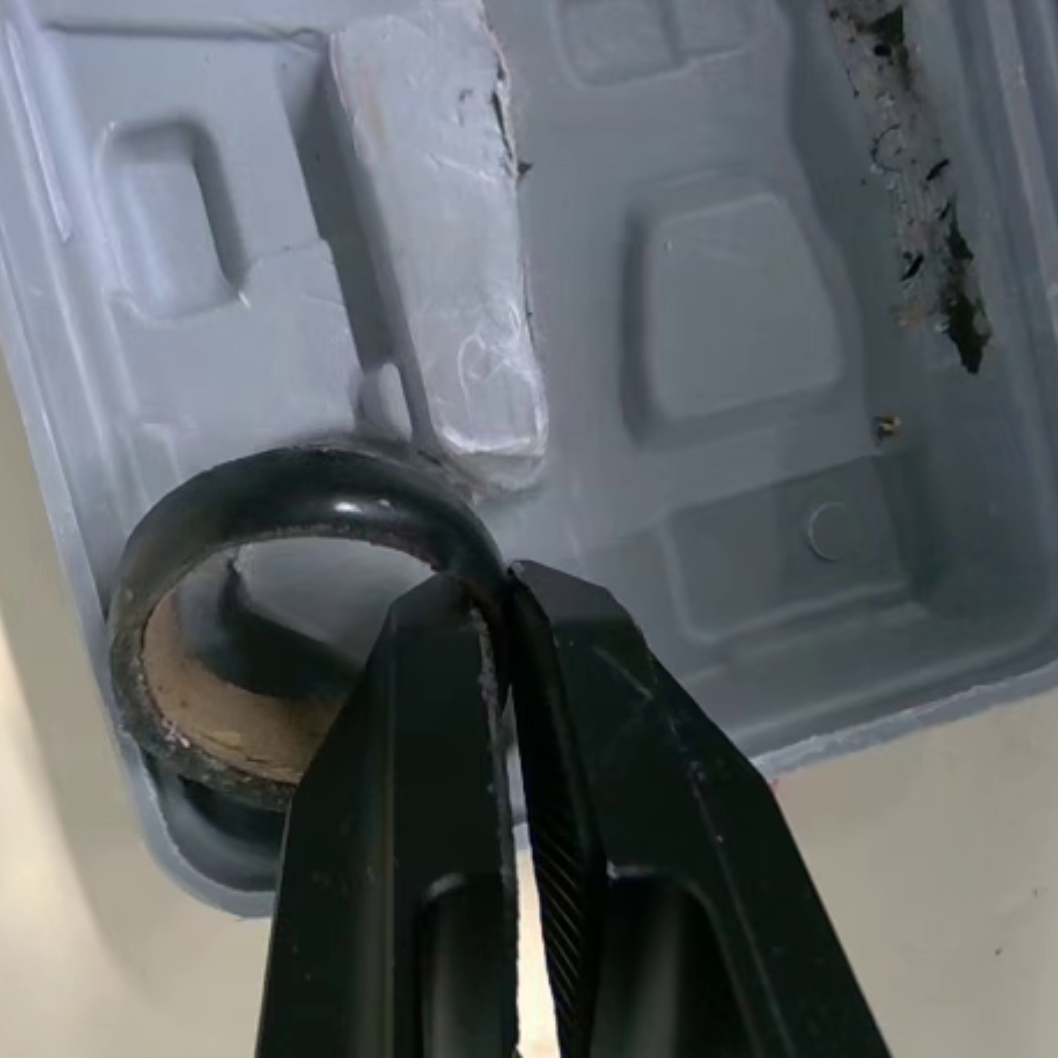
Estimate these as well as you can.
**Question:** If I tell someone standing where the camera is to look right of the raised moulded block at x=441, y=246 to find the tape roll, is that correct advice?
**Answer:** no

**Question:** Suppose the picture is mirrored top-to-bottom. Is the raised moulded block at x=441, y=246 then to the left or right of the tape roll?
**Answer:** right

